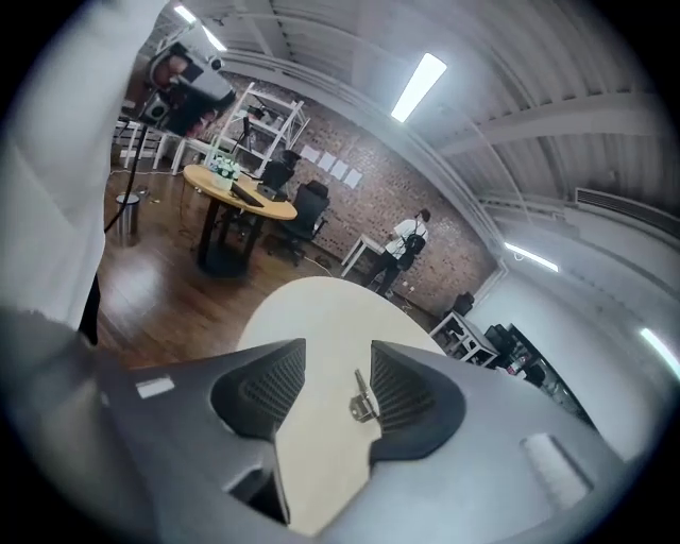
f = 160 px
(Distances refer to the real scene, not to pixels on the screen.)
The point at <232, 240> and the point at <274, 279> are 0.61 meters apart.
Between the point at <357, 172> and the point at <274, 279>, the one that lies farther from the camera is the point at <357, 172>.
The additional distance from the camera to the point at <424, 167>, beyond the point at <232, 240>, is 0.59 meters.
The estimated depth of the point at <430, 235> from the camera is 2.49 meters.
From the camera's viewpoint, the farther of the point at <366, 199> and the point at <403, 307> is the point at <403, 307>.
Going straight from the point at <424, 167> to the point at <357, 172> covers 1.02 meters.
